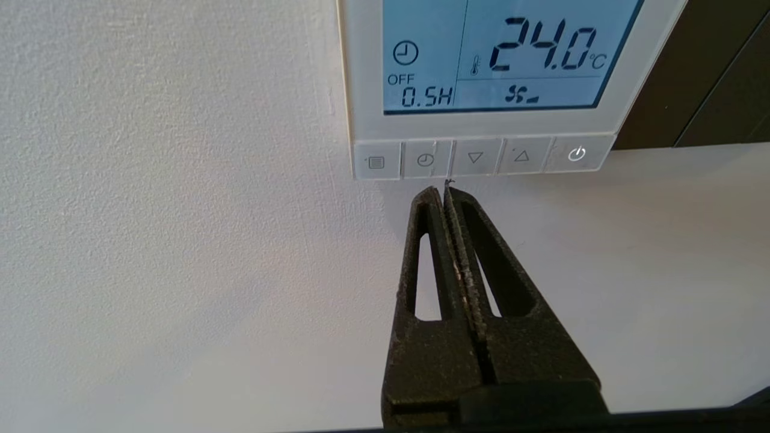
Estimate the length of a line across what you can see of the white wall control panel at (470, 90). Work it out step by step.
Physical size ≈ 8.3 cm
Endpoints: (345, 90), (640, 90)
Size in the image = 640 - 345 = 295 px
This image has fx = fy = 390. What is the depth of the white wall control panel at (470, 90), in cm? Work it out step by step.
Distance = focal length * physical size / size in the image = 390 * 8.3 / 295 = 11.0 cm
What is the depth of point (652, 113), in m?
0.12
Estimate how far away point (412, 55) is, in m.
0.10
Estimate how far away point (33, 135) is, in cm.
12.2
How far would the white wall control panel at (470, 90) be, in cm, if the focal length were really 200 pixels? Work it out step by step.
Distance = focal length * physical size / size in the image = 200 * 8.3 / 295 = 5.6 cm
